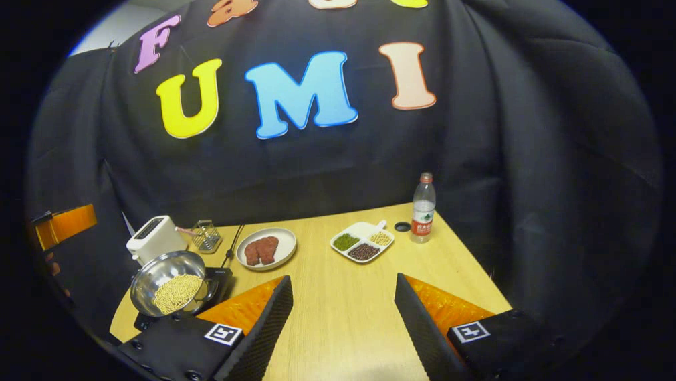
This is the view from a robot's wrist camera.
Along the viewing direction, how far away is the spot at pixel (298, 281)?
~0.507 metres

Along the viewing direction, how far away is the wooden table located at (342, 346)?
~0.308 metres

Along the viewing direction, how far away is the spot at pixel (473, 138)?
~0.698 metres

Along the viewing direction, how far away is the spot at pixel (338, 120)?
~0.710 metres

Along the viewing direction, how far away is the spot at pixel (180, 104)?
~0.609 metres

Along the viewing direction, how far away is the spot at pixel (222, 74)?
~0.609 metres

